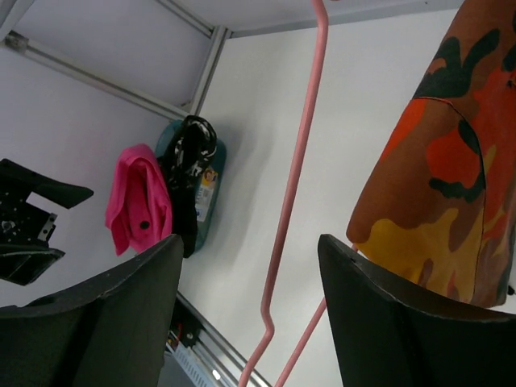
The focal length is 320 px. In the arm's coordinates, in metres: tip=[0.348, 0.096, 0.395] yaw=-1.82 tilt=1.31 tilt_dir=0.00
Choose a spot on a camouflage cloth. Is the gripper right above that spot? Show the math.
Camouflage cloth: at (451, 185)
Going straight down, the gripper lands at: (444, 282)
Gap right in the picture ≈ 0.069 m
Gap up in the picture ≈ 0.042 m
Picture right, in the arm's axes = (cos(yaw), sin(yaw)) = (cos(-1.82), sin(-1.82)) = (-0.247, -0.969)
Picture up, in the arm's axes = (-sin(yaw), cos(yaw)) = (0.969, -0.247)
Move = gap right × picture right + gap up × picture up = 0.069 × (-0.247, -0.969) + 0.042 × (0.969, -0.247) = (0.024, -0.077) m
Goal = tip + move = (0.348, 0.096) + (0.024, -0.077) = (0.372, 0.019) m
Distance to move = √(0.024² + (-0.077)²) = 0.081 m
Lined up (within 0.02 m)? 0.081 ≥ 0.02, so no
